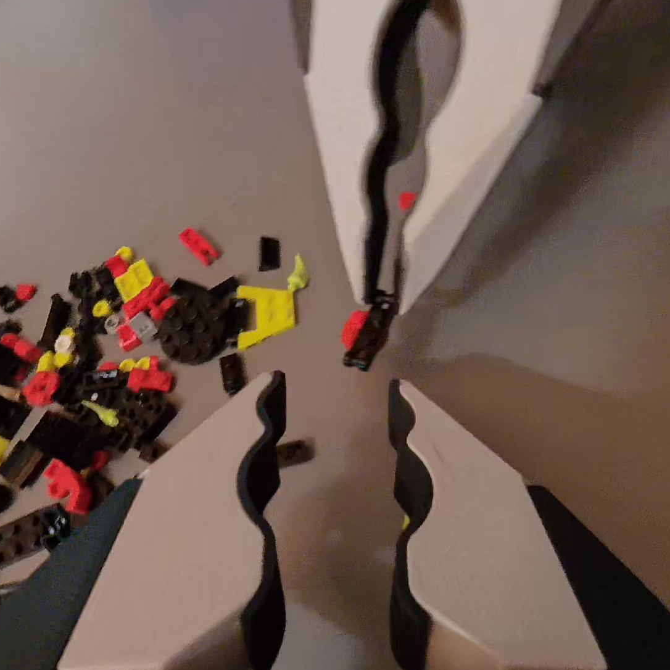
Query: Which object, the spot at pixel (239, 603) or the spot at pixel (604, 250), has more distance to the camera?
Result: the spot at pixel (604, 250)
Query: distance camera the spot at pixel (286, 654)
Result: 14.4 cm
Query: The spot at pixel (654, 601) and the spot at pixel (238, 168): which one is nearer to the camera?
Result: the spot at pixel (654, 601)
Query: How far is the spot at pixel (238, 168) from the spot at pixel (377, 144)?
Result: 13.7 cm
